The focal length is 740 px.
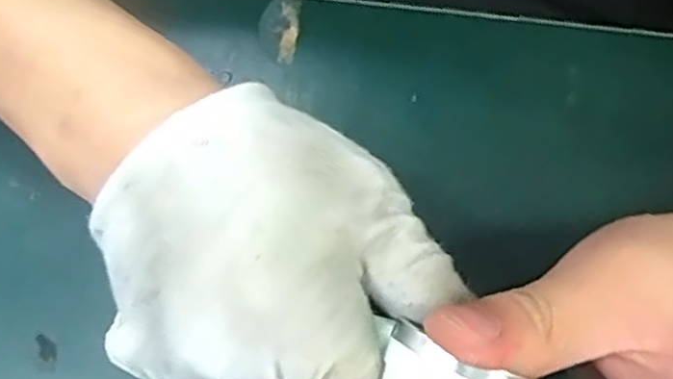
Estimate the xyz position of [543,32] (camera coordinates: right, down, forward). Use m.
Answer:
(0.085, -0.065, 0.307)

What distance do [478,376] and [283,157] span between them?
0.074m

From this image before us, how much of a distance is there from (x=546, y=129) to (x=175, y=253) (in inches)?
6.65

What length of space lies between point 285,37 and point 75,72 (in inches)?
4.35

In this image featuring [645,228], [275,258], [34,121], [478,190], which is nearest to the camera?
[275,258]

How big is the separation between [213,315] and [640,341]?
105mm

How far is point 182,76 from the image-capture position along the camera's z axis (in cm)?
21.7

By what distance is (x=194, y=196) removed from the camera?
0.193 metres

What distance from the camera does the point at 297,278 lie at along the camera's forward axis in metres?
0.178

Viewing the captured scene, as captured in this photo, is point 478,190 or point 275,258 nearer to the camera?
point 275,258

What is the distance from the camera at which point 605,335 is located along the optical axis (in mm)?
182

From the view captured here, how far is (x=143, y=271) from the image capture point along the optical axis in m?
0.201

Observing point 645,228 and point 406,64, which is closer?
point 645,228

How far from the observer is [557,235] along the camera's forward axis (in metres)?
0.294

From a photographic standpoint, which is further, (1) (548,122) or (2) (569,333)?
(1) (548,122)

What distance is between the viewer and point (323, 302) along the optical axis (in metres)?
0.180

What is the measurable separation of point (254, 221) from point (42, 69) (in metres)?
0.090

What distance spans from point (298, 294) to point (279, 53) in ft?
0.515

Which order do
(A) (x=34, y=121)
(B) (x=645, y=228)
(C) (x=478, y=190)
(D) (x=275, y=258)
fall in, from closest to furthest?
1. (D) (x=275, y=258)
2. (B) (x=645, y=228)
3. (A) (x=34, y=121)
4. (C) (x=478, y=190)

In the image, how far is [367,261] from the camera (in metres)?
0.200

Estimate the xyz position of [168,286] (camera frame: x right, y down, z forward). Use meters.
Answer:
(-0.044, 0.025, 0.193)

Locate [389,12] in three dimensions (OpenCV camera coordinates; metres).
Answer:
(0.023, -0.074, 0.315)

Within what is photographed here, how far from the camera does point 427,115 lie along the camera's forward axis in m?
0.299
